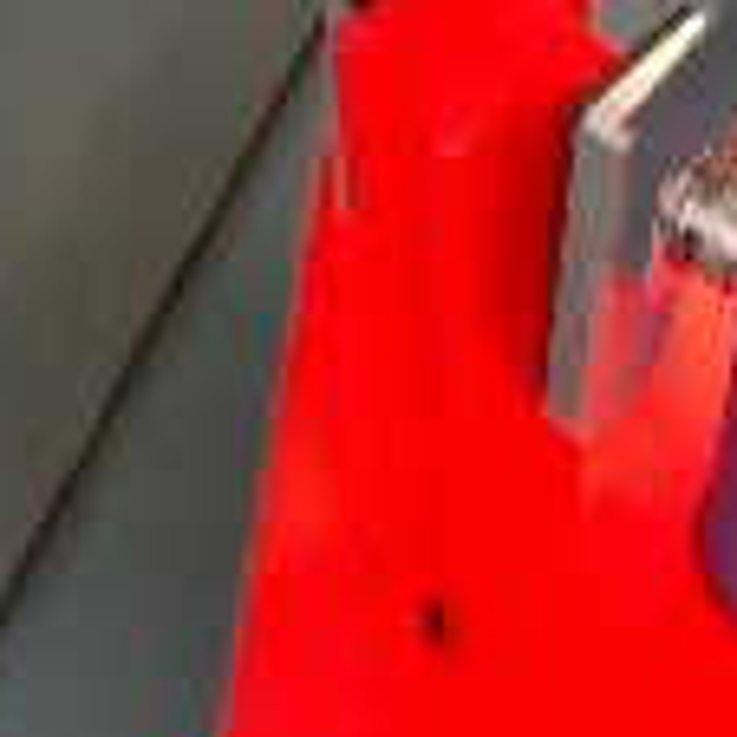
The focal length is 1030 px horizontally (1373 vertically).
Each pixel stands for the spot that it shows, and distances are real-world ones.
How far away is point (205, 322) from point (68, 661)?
8.8cm

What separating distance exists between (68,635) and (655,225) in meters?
0.197

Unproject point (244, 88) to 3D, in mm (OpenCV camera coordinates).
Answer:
(-39, -68, 339)

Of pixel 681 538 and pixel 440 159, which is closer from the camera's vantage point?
pixel 440 159

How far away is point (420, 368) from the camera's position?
0.148 meters

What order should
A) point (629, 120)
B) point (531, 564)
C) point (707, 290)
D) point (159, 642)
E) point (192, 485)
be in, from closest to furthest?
point (629, 120) < point (531, 564) < point (707, 290) < point (159, 642) < point (192, 485)

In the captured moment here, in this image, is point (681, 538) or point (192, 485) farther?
point (192, 485)

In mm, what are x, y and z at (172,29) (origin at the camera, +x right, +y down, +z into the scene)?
(-60, -78, 327)

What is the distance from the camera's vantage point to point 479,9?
0.431 feet

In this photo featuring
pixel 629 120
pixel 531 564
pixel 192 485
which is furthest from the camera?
pixel 192 485

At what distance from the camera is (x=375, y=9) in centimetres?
13.4

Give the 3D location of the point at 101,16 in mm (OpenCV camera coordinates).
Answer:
(-78, -77, 313)

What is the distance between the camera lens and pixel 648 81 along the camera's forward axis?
113 millimetres

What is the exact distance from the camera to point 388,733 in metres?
0.190

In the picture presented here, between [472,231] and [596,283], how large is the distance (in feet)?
0.054

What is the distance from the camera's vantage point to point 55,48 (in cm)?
30.2

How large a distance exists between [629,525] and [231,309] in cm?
14.9

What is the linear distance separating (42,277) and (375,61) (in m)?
0.184

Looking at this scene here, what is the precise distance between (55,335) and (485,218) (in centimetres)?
18.9

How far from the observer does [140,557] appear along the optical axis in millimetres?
276

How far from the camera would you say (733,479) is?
0.576ft

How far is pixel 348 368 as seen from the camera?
0.234 m

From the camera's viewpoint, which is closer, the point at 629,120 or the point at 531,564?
the point at 629,120
